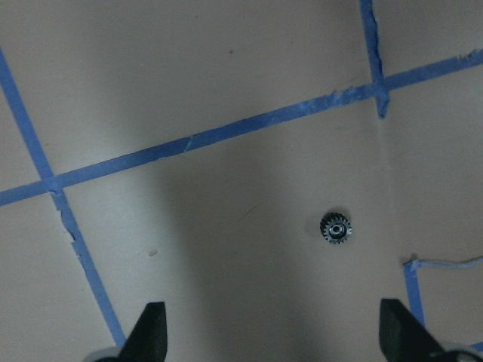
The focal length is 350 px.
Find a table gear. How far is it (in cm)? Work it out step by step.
Pixel: (336, 228)
Endpoints: (325, 240), (344, 215)
Apparent span = sqrt((344 - 325)^2 + (240 - 215)^2) = 31 px
Real span: about 2.2 cm
Distance from the camera = focal length * real span / apparent span = 350 * 2.2 / 31 = 24.8 cm
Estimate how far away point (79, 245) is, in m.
0.250
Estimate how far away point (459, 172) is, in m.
0.246
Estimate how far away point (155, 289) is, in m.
0.261
